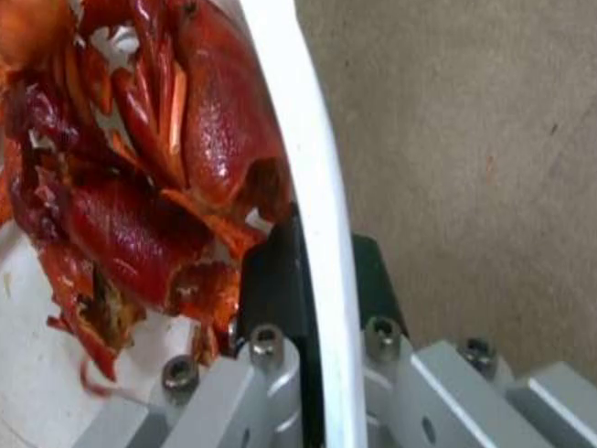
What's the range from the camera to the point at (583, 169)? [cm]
65.4cm

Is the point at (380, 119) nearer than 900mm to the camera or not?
Yes

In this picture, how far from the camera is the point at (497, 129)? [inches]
26.8in

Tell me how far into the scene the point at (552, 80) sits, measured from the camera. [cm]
64.9cm

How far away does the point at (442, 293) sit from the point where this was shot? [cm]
74.5cm

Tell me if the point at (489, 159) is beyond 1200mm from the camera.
No

